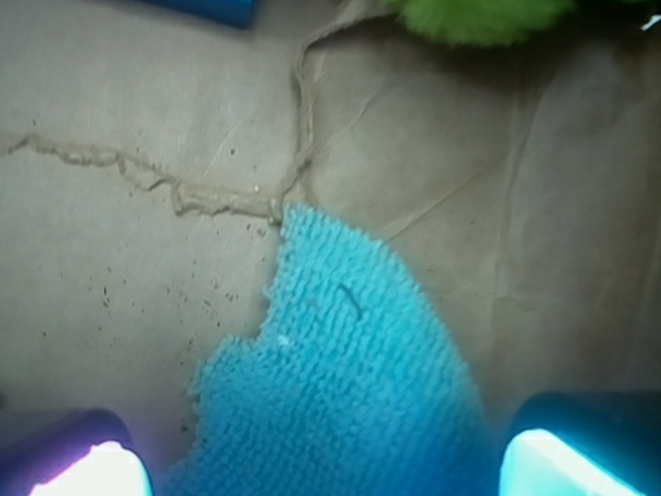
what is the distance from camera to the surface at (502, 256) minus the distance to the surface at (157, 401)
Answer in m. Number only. 0.022
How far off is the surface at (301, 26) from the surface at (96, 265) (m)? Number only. 0.071
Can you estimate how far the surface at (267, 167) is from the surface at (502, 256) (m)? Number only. 0.062
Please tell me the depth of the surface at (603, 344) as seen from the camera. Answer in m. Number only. 0.113
